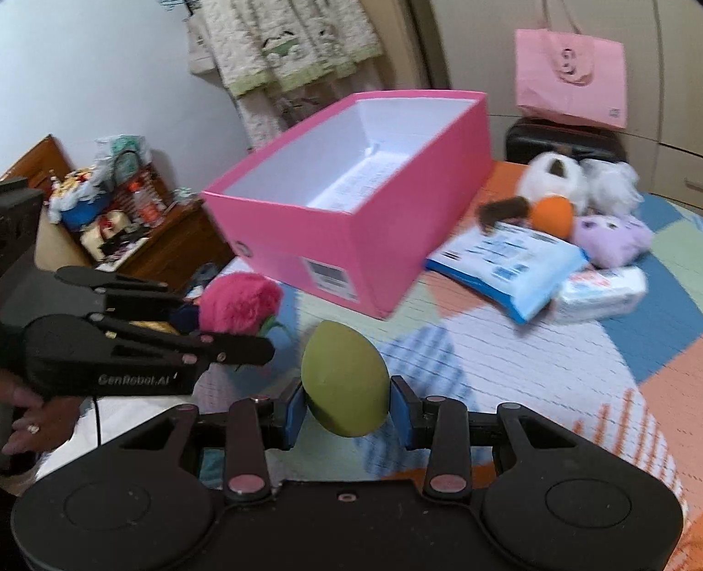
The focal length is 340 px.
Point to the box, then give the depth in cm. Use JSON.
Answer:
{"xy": [351, 246], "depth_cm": 23.3}

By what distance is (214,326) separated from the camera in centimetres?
18.9

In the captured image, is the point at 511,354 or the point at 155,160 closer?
the point at 511,354

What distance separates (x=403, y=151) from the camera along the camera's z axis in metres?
0.489

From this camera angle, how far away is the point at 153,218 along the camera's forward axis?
1.038 meters

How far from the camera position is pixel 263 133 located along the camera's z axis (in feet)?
3.263

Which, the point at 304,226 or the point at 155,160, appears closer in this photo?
the point at 304,226

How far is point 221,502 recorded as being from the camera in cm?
4.9

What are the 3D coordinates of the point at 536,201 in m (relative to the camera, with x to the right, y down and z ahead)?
(0.164, -0.077, 0.267)

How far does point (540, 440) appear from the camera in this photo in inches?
2.84

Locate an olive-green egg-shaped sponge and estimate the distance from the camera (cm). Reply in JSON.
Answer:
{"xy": [345, 384], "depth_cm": 12.6}

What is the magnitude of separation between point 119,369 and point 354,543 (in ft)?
0.409

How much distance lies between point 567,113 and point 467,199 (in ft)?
2.170

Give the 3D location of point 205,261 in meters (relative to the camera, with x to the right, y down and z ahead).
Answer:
(-0.540, -0.094, 1.185)

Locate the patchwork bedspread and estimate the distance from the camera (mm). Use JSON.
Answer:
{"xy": [512, 365], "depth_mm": 225}

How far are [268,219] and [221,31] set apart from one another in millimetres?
871

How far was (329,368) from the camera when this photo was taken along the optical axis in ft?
0.413

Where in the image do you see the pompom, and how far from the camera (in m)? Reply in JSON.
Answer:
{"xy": [240, 302], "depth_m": 0.192}

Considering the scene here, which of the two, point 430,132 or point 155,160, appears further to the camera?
point 155,160

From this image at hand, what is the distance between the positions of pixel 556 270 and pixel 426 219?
0.124m

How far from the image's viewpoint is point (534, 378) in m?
0.212
